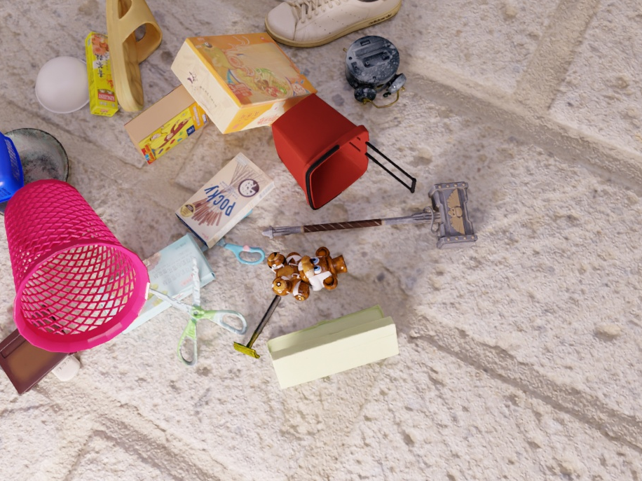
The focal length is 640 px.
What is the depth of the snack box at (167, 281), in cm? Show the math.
Edge pixels: (123, 332), (214, 276)
Real size across the line of sight ~ 16.7 cm
Size in pixels = sqrt((214 - 123)**2 + (332 - 276)**2) = 107 px
Distance = focal length * real size / size in pixels = 640 * 16.7 / 107 = 99.9 cm
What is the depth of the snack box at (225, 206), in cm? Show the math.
Edge pixels: (192, 231), (260, 168)
Real size across the line of sight ~ 15.0 cm
Size in pixels = sqrt((260 - 192)**2 + (231 - 168)**2) = 93 px
Distance = focal length * real size / size in pixels = 640 * 15.0 / 93 = 103.2 cm
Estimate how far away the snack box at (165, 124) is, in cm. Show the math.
Edge pixels: (135, 146), (196, 102)
Real size across the line of sight ~ 12.3 cm
Size in pixels = sqrt((196 - 135)**2 + (146 - 102)**2) = 75 px
Distance = focal length * real size / size in pixels = 640 * 12.3 / 75 = 105.0 cm
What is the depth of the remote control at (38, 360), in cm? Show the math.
Edge pixels: (5, 363), (81, 363)
Real size across the line of sight ~ 11.8 cm
Size in pixels = 81 - 5 = 76 px
Distance = focal length * real size / size in pixels = 640 * 11.8 / 76 = 99.4 cm
